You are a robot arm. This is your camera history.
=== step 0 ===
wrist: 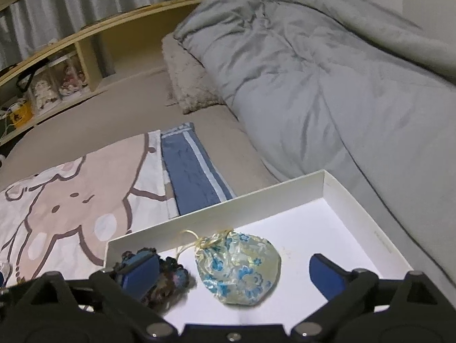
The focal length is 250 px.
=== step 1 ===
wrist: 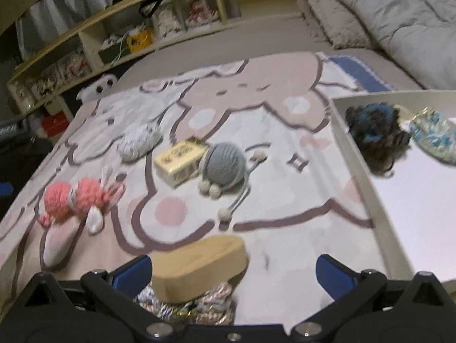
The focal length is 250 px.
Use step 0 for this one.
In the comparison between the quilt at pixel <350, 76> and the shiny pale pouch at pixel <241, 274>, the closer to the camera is the shiny pale pouch.
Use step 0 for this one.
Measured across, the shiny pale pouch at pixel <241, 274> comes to 3.6 inches.
